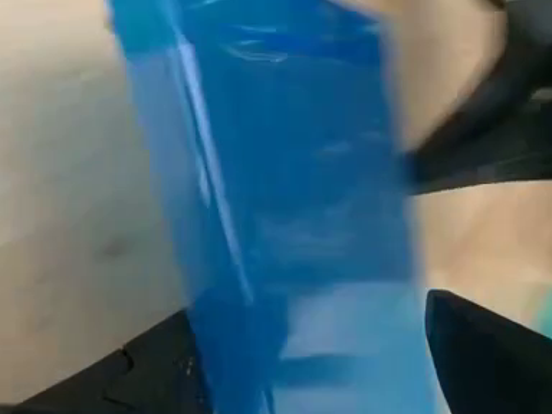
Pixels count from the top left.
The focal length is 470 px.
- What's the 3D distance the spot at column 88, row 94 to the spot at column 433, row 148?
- Roughly 143 mm
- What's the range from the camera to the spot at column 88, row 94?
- Roughly 107 mm
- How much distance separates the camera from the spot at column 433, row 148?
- Roughly 200 mm
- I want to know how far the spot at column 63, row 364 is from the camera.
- Roughly 99 mm
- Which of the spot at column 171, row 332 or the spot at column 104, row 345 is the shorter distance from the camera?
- The spot at column 171, row 332
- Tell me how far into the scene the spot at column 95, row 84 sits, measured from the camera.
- Roughly 109 mm
